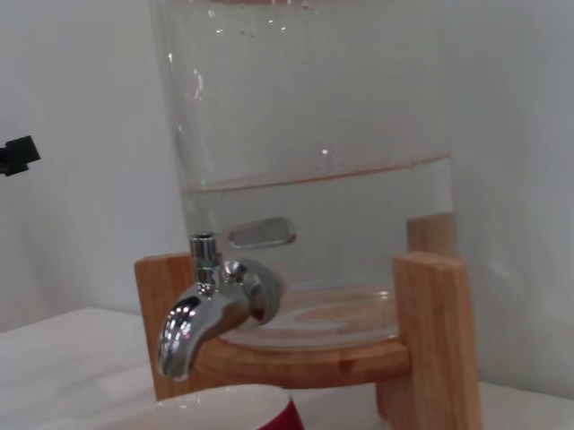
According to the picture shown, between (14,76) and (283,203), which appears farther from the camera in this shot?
(14,76)

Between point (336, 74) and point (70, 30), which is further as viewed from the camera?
point (70, 30)

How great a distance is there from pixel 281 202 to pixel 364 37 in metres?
0.083

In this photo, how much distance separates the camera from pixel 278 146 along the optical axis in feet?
0.817

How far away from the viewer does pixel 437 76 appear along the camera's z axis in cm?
38.9

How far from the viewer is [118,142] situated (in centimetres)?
65.2

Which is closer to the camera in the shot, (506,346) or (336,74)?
(336,74)

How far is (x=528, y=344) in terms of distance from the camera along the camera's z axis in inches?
15.59

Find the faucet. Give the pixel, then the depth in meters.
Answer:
(203, 313), 0.227 meters

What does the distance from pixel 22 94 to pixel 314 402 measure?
61.2cm

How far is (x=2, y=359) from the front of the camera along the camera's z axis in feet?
2.031

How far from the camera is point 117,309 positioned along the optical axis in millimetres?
738

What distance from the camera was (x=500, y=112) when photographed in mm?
371

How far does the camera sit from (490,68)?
36.8 cm

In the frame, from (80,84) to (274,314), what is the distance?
0.535m

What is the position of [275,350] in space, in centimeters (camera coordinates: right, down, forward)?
(-0.8, 6.2, 25.3)

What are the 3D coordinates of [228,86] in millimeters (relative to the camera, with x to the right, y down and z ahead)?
(-30, -61, 255)
